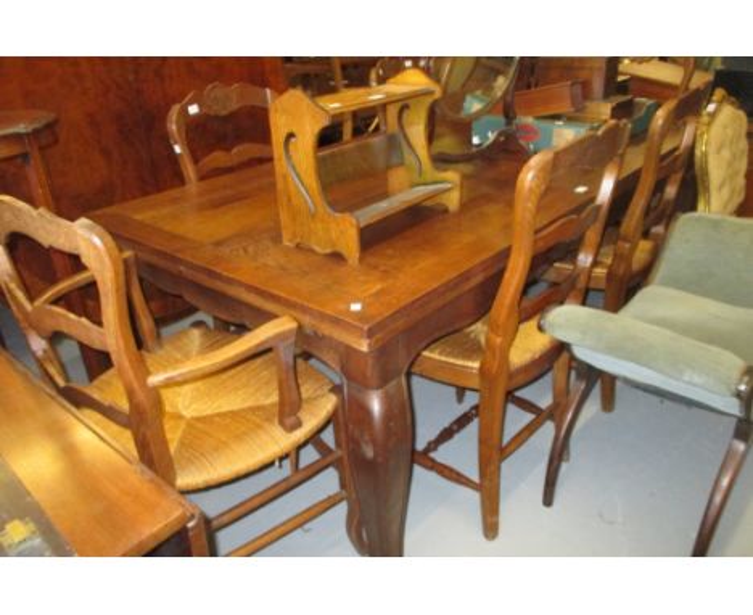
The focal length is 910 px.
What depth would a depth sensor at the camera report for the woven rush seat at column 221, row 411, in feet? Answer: 6.6
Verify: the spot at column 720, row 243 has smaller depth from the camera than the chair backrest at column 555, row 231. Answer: No
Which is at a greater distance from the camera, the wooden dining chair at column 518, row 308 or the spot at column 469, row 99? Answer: spot at column 469, row 99
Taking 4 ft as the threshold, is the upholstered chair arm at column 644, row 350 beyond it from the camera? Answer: Yes
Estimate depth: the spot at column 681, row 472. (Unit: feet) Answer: 8.0
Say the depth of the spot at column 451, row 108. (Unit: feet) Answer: 8.7
